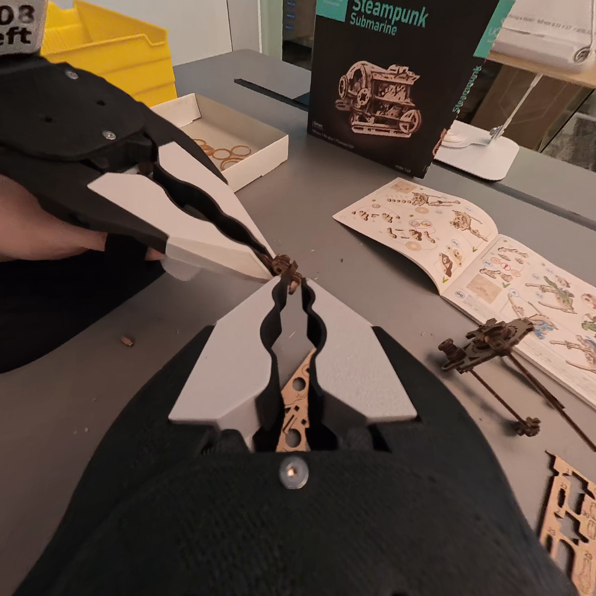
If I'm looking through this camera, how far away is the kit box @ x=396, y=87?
Estimated at 30.0 cm.
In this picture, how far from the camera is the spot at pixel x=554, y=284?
It's roughly 26.5 cm from the lens.
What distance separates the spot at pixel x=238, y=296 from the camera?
Maybe 23.0 cm.
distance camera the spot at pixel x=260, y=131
Looks like 35.9 cm.
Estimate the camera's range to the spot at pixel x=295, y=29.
284.4 cm or so.
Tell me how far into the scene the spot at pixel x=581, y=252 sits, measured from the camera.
The spot at pixel x=581, y=252 sits about 29.9 cm away.
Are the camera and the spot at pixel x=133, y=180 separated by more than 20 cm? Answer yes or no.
no
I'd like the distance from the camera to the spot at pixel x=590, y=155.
Roughly 208.3 cm from the viewpoint.
